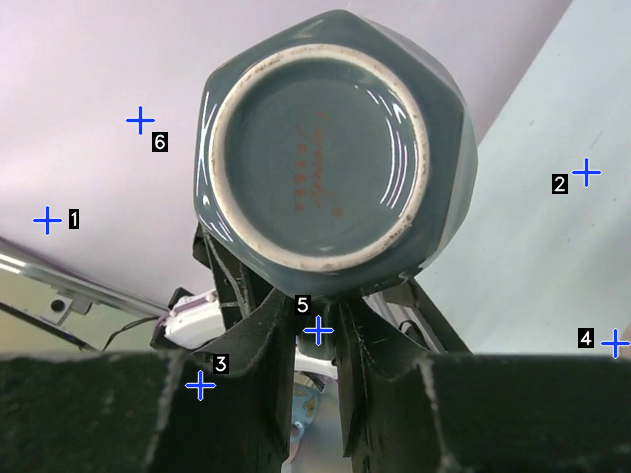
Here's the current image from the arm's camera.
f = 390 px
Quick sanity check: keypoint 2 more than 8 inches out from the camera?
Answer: Yep
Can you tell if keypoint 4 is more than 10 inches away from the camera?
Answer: Yep
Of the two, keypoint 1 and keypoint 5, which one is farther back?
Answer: Keypoint 1
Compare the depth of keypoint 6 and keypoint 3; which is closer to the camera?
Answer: Keypoint 3
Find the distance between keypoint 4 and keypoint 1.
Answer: 34.6 inches
